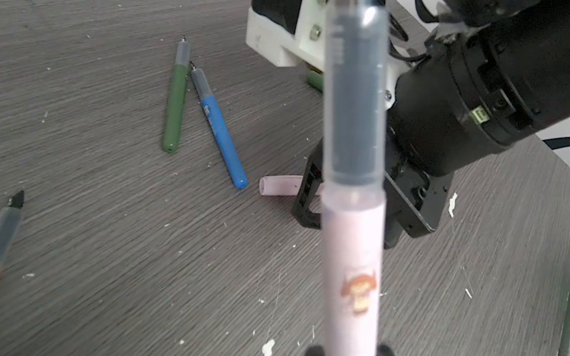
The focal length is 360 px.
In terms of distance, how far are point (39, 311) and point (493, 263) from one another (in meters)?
0.353

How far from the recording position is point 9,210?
0.704ft

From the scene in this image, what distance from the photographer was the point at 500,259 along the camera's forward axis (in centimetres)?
33.6

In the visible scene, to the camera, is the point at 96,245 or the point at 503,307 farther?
the point at 503,307

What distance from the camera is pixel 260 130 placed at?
1.055ft

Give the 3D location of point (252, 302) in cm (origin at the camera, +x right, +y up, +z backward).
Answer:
(-1.8, -7.4, -23.7)

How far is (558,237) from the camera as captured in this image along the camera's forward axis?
0.391 m

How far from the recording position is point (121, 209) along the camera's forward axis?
244mm

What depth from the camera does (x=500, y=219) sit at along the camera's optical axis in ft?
1.210

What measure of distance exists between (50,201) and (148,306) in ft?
0.269

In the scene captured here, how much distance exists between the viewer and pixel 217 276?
23.9cm

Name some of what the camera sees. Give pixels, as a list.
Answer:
- pale pink pen (353,258)

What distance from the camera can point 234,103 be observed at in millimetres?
327

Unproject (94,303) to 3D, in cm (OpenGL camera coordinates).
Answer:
(-9.9, -6.2, -21.1)

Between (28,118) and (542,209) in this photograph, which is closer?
(28,118)

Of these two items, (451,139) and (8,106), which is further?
(8,106)

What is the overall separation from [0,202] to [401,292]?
265mm

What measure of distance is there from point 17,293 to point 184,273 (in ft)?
0.255
